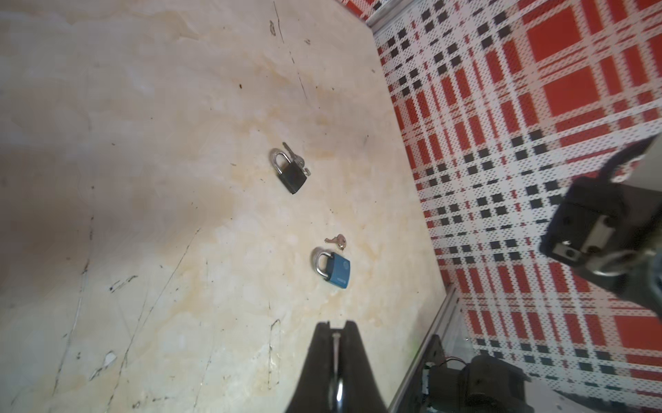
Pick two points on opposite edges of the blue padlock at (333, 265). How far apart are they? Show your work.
True size ≈ 3.6 cm
Opposite edges: (326, 280), (339, 255)
Size in the image = √((339 − 326)² + (280 − 255)²) = 28 px
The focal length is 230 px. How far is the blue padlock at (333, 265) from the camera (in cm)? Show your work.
Distance from the camera = focal length × true size ÷ size in the image = 230 × 3.6 ÷ 28 = 29.6 cm
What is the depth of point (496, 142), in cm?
55.8
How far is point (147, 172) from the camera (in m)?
0.192
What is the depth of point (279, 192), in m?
0.285
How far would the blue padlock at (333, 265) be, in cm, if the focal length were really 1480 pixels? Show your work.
Distance from the camera = focal length × true size ÷ size in the image = 1480 × 3.6 ÷ 28 = 190.3 cm
